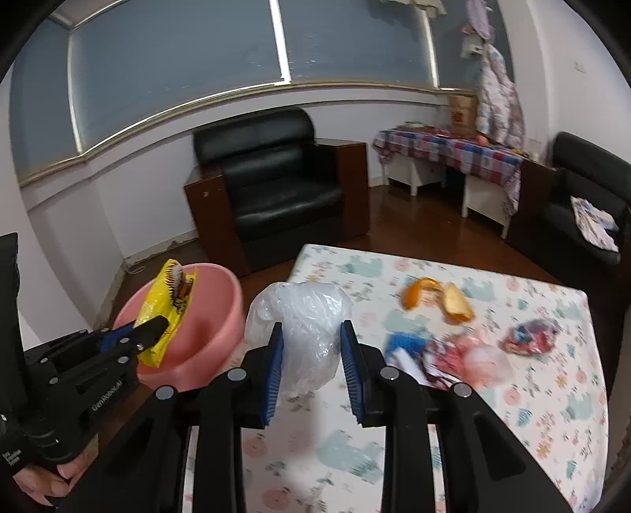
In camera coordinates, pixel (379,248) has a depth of 128.8 centimeters.
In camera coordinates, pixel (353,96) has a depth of 155.3 centimeters.
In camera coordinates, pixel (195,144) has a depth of 123.6 centimeters.
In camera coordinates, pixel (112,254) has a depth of 131.3 centimeters.
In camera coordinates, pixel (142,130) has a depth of 110.8 centimeters.
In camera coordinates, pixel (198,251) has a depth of 153.0 centimeters.
